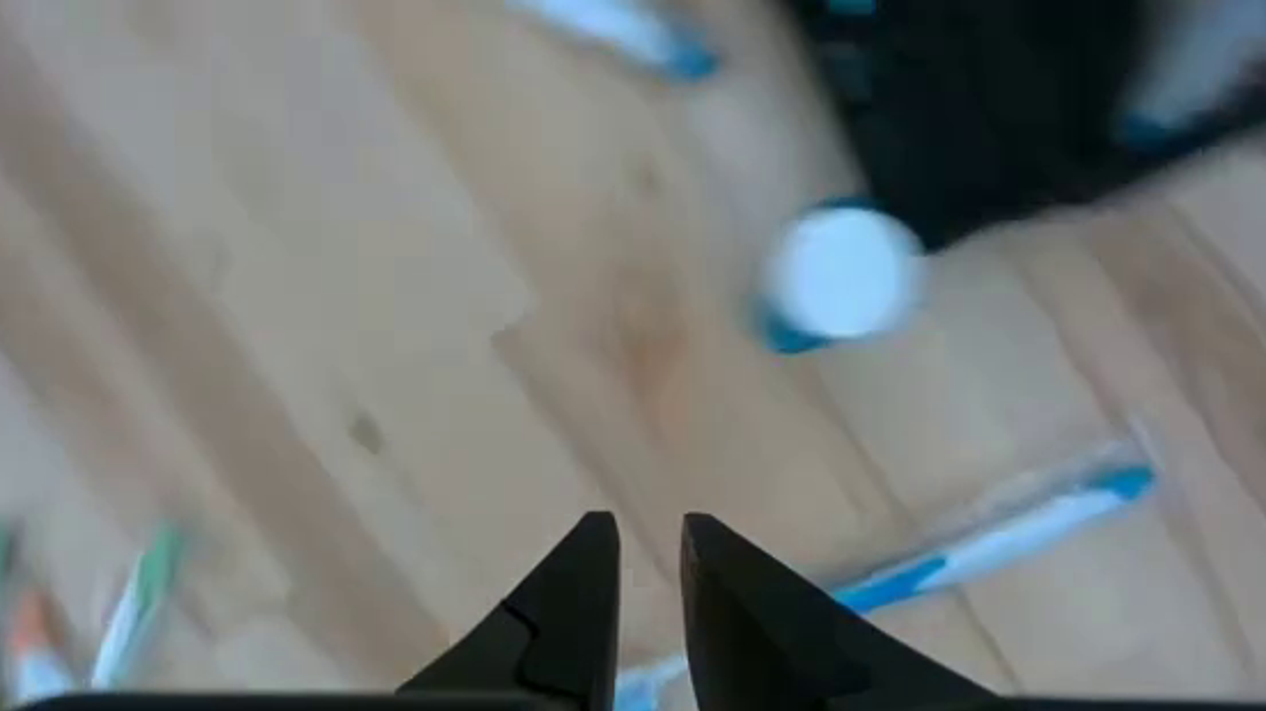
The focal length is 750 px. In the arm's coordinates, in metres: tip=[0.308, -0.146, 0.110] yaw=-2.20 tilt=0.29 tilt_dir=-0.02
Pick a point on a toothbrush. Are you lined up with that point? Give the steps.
Toothbrush: pixel (1028, 530)
Going straight down, the gripper lands at: (679, 427)
Error right in the picture: about 0.098 m
Error up in the picture: about -0.026 m
Picture right, in the arm's axes = (cos(yaw), sin(yaw)) = (cos(-2.20), sin(-2.20)) = (-0.589, -0.808)
Picture up, in the arm's axes = (-sin(yaw), cos(yaw)) = (0.808, -0.589)
Move = error right * picture right + error up * picture up = 0.098 * (-0.589, -0.808) + (-0.026) * (0.808, -0.589) = (-0.079, -0.064) m
Goal = tip + move = (0.308, -0.146) + (-0.079, -0.064) = (0.229, -0.210) m
Distance to move = sqrt((-0.079)^2 + (-0.064)^2) = 0.102 m
Lined up (within 0.02 m)? 0.102 >= 0.02, so no
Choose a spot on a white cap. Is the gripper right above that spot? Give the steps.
White cap: pixel (845, 271)
Going straight down, the gripper lands at: (679, 427)
Error right in the picture: about 0.030 m
Error up in the picture: about 0.040 m
Picture right, in the arm's axes = (cos(yaw), sin(yaw)) = (cos(-2.20), sin(-2.20)) = (-0.589, -0.808)
Picture up, in the arm's axes = (-sin(yaw), cos(yaw)) = (0.808, -0.589)
Move = error right * picture right + error up * picture up = 0.030 * (-0.589, -0.808) + 0.040 * (0.808, -0.589) = (0.015, -0.048) m
Goal = tip + move = (0.308, -0.146) + (0.015, -0.048) = (0.323, -0.194) m
Distance to move = sqrt(0.015^2 + (-0.048)^2) = 0.050 m
Lined up (within 0.02 m)? 0.050 >= 0.02, so no
